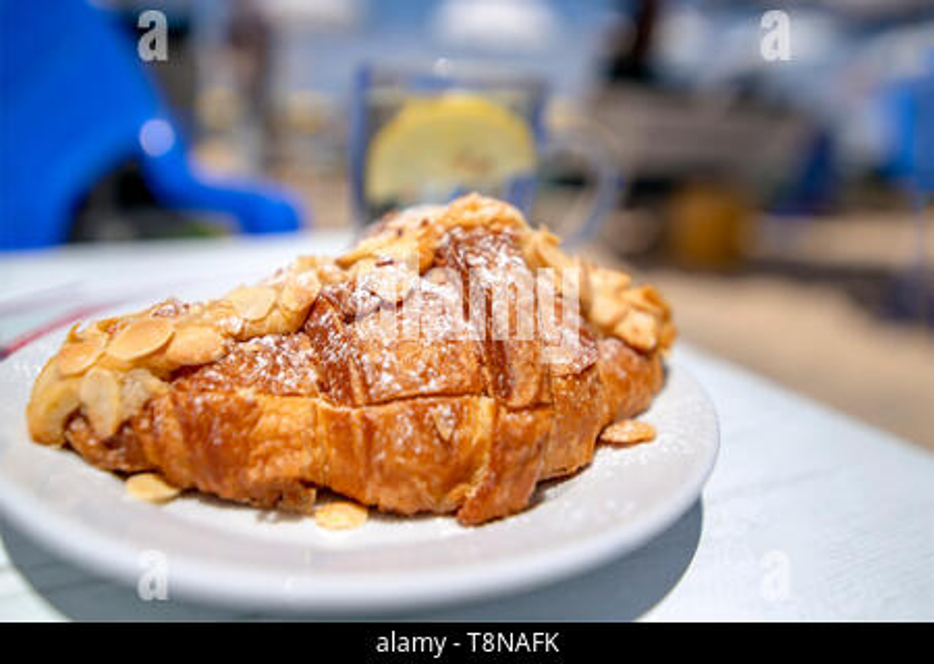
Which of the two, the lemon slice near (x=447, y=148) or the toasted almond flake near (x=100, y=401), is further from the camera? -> the lemon slice
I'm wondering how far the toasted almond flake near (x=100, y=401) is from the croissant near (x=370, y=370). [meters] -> 0.058 m
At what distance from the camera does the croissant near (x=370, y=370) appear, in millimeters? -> 180 mm
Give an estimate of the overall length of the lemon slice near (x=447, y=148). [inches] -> 2.6 in
